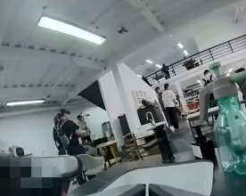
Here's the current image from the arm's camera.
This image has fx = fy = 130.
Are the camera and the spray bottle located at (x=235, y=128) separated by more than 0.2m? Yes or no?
Yes.
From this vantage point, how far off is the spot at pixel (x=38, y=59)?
It's about 2.6m away.
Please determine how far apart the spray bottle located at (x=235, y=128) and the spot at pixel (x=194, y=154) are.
approx 0.3m
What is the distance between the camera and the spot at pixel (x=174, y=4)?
It's roughly 2.3m from the lens.
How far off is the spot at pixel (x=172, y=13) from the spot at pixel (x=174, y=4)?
approx 0.3m
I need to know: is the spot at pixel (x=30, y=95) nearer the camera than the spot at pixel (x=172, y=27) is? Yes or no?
No.
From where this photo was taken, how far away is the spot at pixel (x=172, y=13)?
Depth: 2.5m.
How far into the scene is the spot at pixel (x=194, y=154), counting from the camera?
Somewhere near 0.5m.
